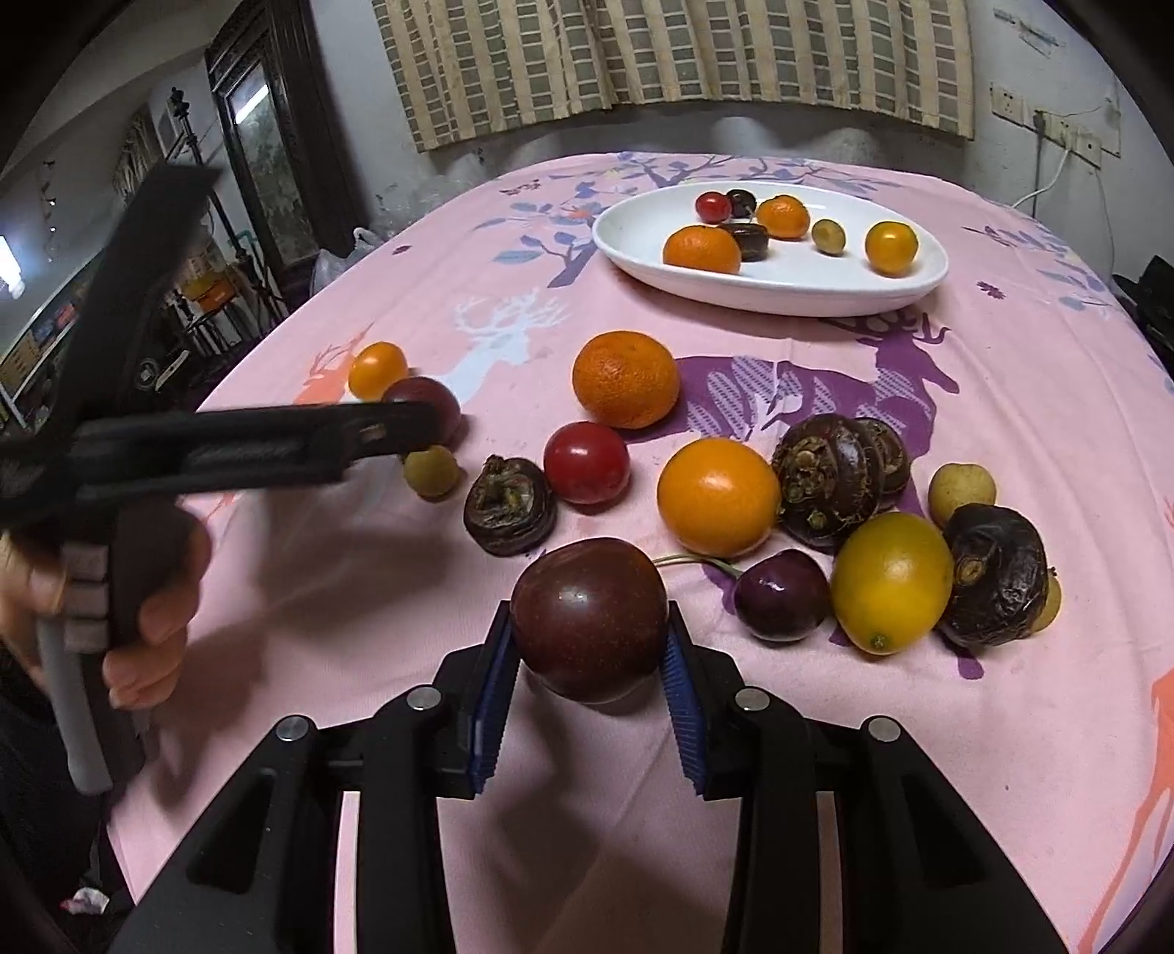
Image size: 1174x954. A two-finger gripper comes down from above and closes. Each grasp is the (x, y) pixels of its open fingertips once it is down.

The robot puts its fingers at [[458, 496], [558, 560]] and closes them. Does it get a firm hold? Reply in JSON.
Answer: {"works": true}

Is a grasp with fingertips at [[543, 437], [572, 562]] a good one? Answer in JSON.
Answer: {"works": true}

